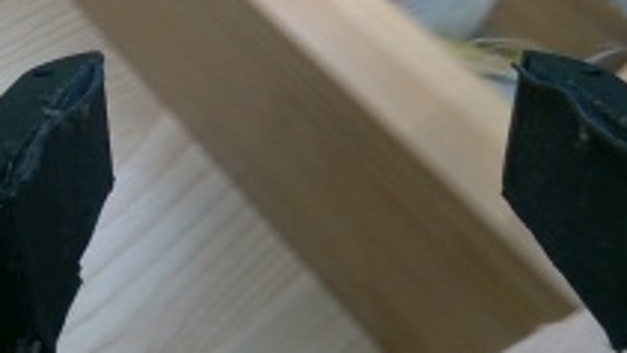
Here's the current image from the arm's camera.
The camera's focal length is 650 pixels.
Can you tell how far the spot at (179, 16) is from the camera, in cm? 16.7
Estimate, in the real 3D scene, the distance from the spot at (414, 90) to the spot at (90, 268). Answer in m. 0.113
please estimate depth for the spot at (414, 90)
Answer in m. 0.129
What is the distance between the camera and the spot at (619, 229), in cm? 8.1
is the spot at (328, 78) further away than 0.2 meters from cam No
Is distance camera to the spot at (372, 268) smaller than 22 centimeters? Yes
